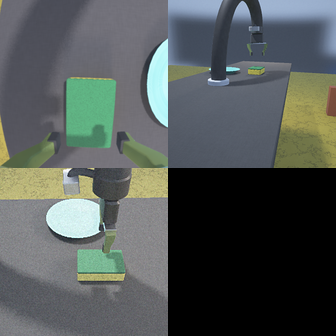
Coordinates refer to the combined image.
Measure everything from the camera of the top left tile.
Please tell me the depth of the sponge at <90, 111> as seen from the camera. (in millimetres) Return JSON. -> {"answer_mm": 206}
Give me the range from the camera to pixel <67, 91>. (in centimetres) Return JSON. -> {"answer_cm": 20.5}
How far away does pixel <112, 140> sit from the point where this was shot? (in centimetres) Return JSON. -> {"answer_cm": 24.5}
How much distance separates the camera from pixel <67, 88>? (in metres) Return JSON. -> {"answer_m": 0.204}
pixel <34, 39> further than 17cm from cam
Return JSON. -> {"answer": true}
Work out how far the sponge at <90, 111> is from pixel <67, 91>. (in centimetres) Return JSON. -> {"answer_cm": 4.6}
